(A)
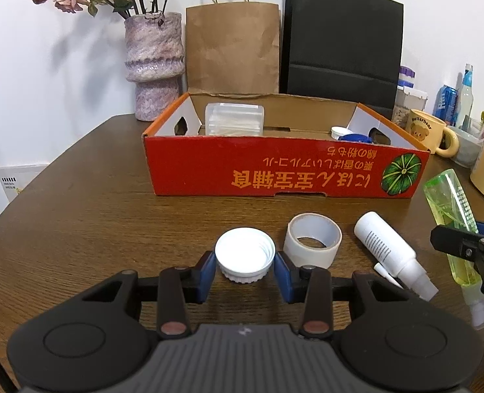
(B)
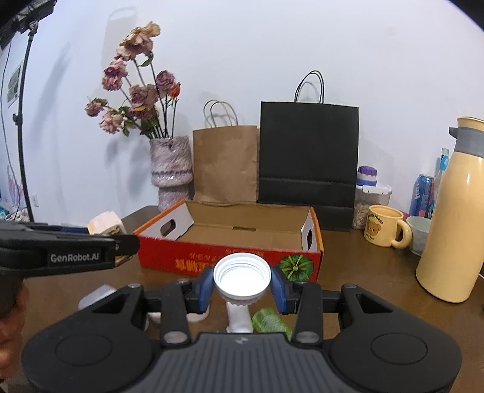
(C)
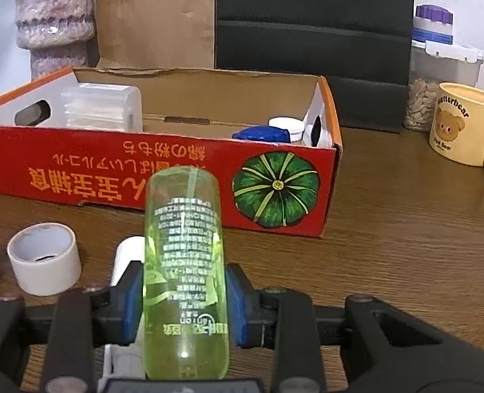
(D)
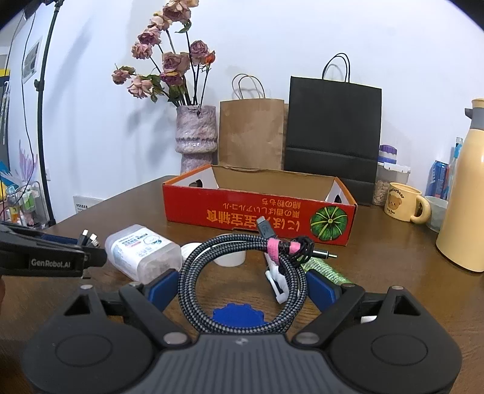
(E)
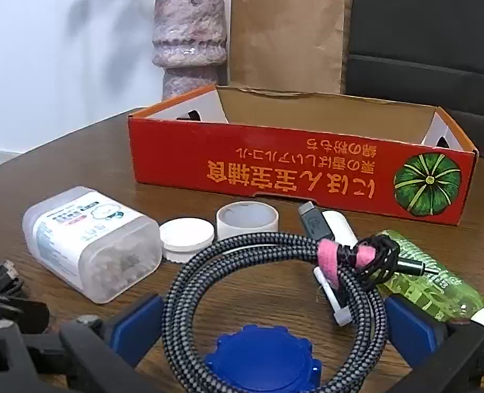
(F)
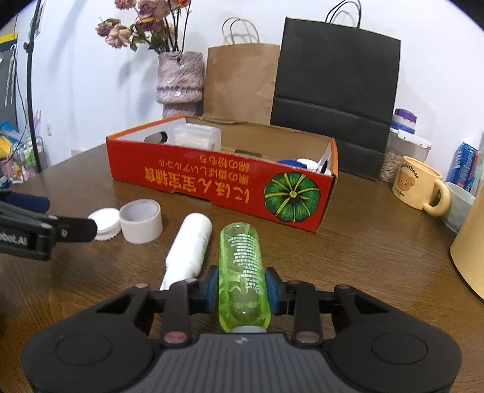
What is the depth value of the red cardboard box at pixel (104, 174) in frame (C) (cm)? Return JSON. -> {"estimate_cm": 28.5}
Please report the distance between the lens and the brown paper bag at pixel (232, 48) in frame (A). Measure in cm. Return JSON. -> {"estimate_cm": 44.8}
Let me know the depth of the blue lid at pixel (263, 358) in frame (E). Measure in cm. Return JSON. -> {"estimate_cm": 16.8}
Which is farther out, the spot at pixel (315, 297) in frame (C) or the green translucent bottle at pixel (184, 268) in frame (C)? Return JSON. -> {"estimate": "spot at pixel (315, 297) in frame (C)"}
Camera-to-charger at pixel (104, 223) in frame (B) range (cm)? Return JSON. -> {"estimate_cm": 17.9}
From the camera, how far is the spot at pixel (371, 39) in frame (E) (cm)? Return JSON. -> {"estimate_cm": 52.4}
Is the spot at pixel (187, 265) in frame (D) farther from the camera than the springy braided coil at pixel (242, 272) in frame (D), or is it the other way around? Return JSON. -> {"estimate": "springy braided coil at pixel (242, 272) in frame (D)"}
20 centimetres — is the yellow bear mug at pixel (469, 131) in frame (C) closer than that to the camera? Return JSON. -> {"estimate": false}
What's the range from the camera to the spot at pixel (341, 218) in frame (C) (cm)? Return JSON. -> {"estimate_cm": 31.4}
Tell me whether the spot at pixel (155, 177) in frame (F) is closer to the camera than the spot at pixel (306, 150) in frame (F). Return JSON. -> {"estimate": true}
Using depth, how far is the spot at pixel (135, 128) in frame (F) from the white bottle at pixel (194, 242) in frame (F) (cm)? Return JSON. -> {"estimate_cm": 28.6}
